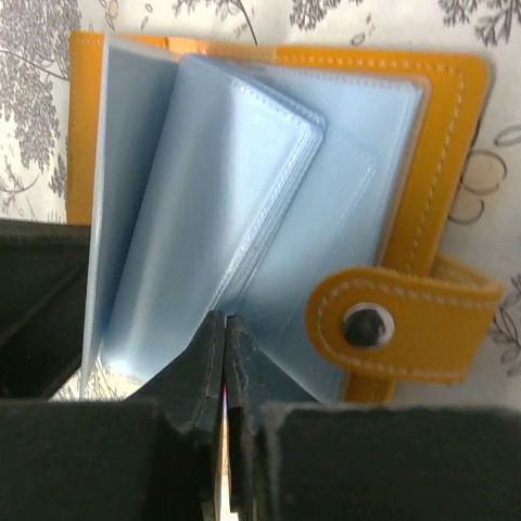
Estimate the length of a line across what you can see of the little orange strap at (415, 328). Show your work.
True span ≈ 3.5 cm
Endpoints: (311, 342), (492, 318)
Span in the image = √((492 - 311)² + (342 - 318)²) = 183 px
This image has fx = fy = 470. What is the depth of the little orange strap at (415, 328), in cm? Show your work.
Distance = focal length · true span / span in the image = 470 · 3.5 / 183 = 9.0 cm
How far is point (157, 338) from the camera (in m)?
0.147
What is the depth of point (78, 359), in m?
0.156
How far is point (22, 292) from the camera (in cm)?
14.9
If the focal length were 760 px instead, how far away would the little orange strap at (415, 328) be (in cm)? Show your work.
Distance = focal length · true span / span in the image = 760 · 3.5 / 183 = 14.5 cm
